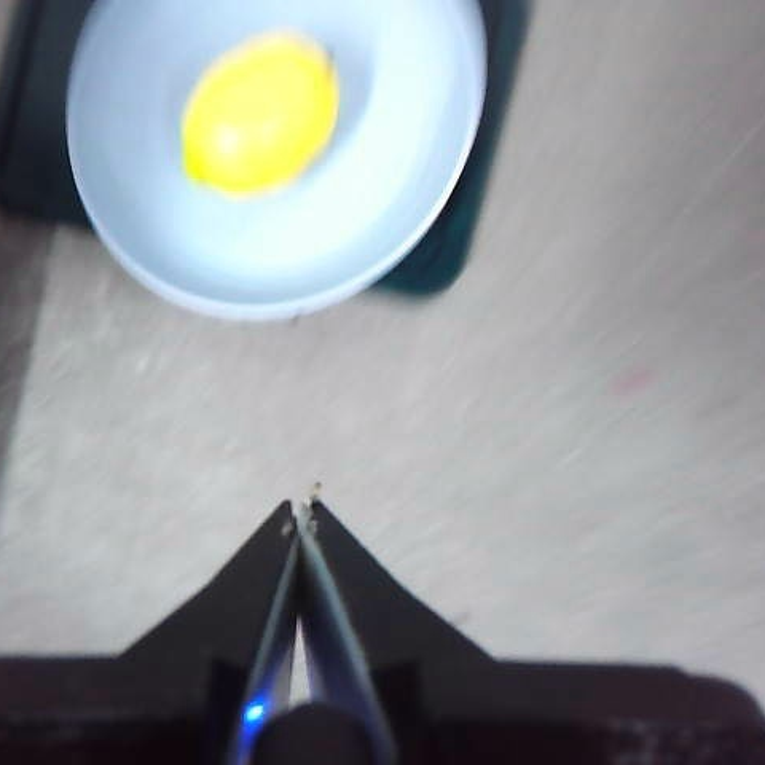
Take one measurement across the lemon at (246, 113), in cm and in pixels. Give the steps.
Real size ≈ 6.7 cm
Edges: (184, 113), (337, 113)
Size in the image = 337 - 184 = 153 px
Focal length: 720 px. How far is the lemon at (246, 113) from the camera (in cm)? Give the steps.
Distance = focal length · real size / size in the image = 720 · 6.7 / 153 = 31.5 cm
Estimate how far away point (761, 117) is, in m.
0.319
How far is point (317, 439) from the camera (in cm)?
35.7
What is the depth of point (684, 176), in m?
0.325
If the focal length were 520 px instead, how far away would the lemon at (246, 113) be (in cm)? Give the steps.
Distance = focal length · real size / size in the image = 520 · 6.7 / 153 = 22.8 cm
